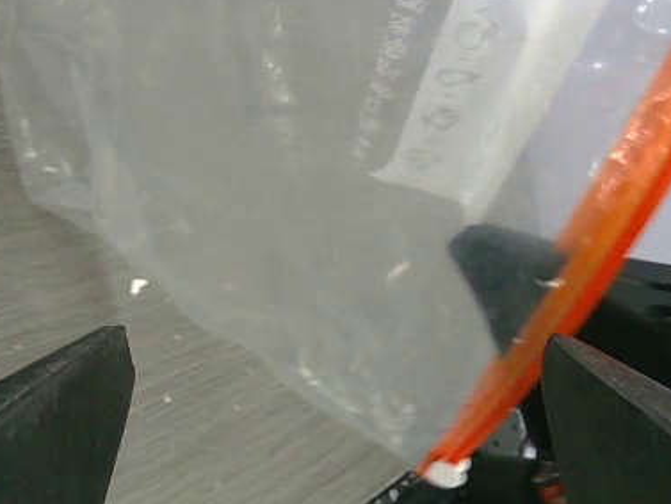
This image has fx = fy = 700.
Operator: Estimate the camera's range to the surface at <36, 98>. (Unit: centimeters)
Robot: 33.3 centimeters.
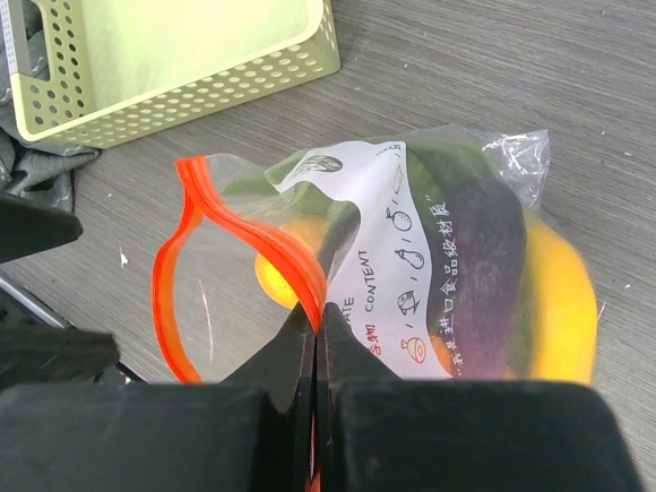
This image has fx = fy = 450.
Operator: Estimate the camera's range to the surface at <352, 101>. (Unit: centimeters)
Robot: 37.3 centimeters.
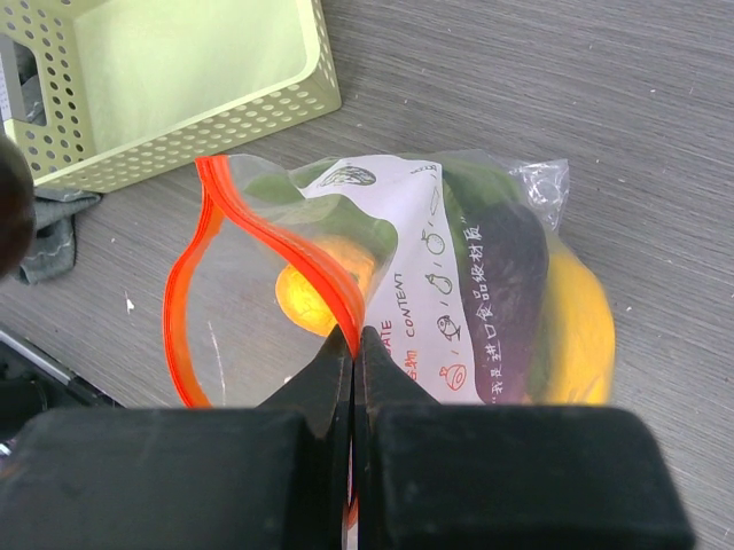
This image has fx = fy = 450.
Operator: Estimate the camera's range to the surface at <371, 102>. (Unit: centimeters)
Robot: 37.4 centimeters.
